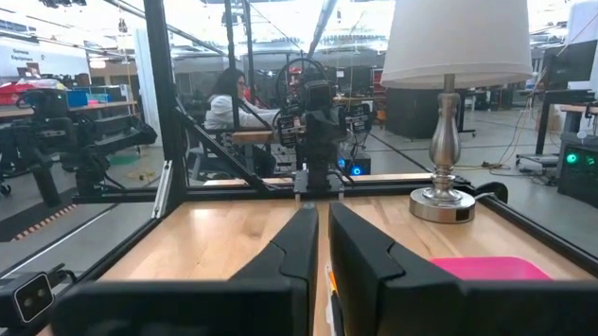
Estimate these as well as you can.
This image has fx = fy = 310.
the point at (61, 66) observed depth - 435.9 cm
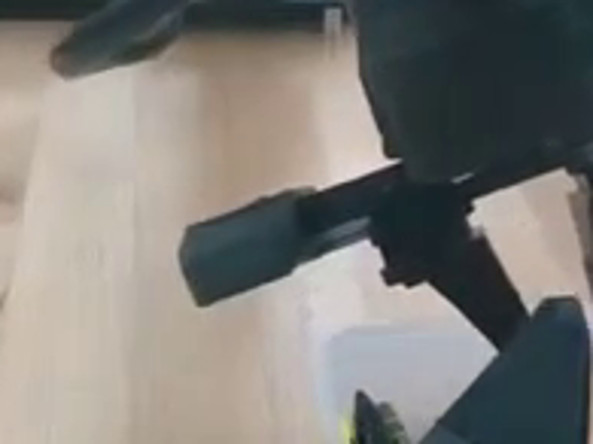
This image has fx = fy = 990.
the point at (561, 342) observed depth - 9.1 cm
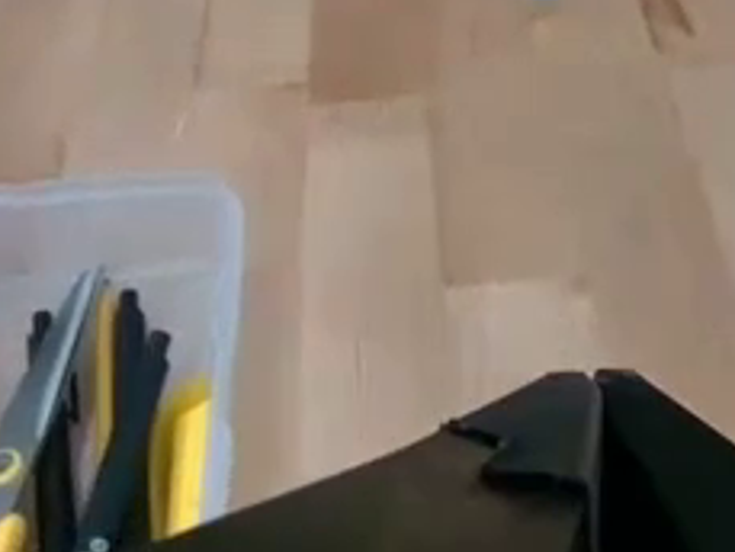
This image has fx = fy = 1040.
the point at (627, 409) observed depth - 9.3 cm
